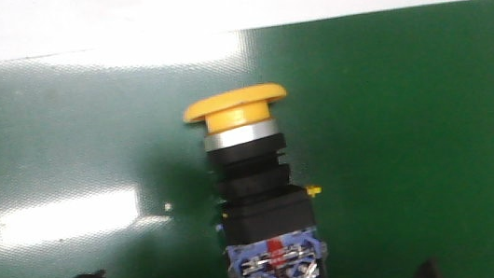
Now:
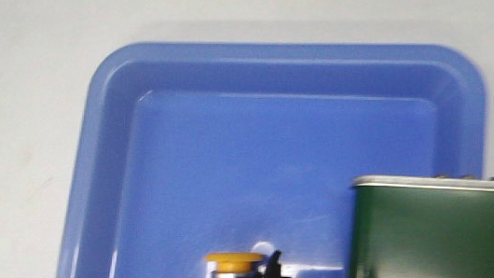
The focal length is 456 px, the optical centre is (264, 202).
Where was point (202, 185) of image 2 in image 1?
out of view
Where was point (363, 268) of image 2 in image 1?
out of view
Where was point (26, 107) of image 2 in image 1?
out of view
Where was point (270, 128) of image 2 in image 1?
out of view
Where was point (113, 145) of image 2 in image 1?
out of view
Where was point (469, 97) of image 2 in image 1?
out of view
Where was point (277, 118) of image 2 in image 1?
out of view
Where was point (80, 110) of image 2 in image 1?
out of view
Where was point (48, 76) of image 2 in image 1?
out of view
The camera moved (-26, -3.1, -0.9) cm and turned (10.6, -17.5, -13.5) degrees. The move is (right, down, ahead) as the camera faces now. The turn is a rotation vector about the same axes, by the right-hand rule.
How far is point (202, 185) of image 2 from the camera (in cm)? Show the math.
Same point in image 1: out of view, so can't triangulate
Estimated depth: about 32.3 cm
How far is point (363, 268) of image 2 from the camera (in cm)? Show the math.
Same point in image 1: out of view, so can't triangulate
Estimated depth: about 23.6 cm
